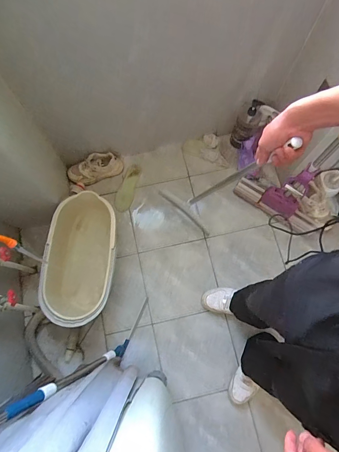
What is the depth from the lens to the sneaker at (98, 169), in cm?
133.4
